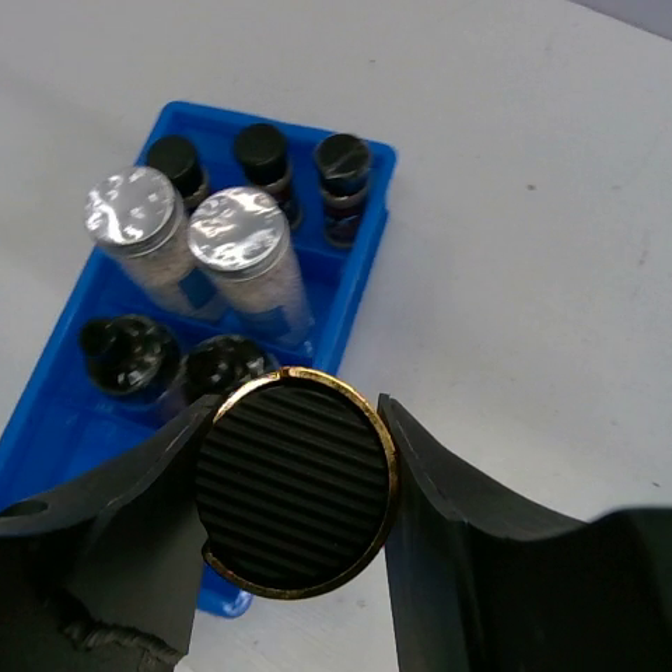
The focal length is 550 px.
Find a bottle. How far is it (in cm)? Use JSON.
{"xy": [293, 483], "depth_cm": 11.4}
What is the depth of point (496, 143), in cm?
50.9
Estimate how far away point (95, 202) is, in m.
0.339
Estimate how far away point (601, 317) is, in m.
0.449
